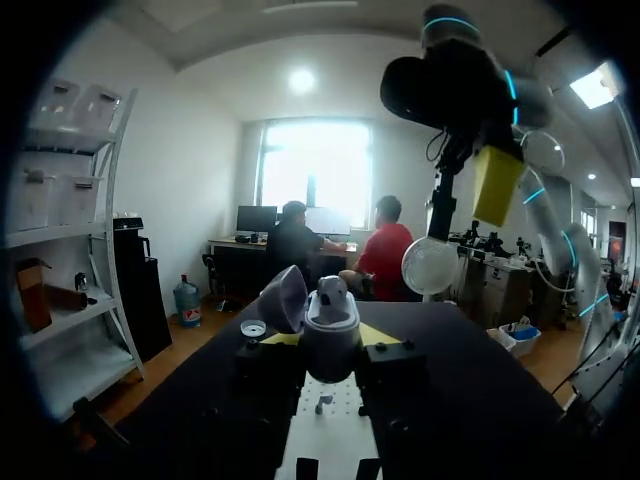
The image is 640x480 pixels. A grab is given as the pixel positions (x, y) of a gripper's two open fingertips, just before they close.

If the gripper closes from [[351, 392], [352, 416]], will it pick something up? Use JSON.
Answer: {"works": false, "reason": "misses"}

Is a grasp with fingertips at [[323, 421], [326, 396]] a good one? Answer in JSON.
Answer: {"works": true}

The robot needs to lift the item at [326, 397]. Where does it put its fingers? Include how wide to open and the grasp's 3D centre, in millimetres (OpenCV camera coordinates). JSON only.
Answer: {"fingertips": [[309, 409], [338, 408]], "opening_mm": 39, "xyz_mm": [-8, 221, 220]}

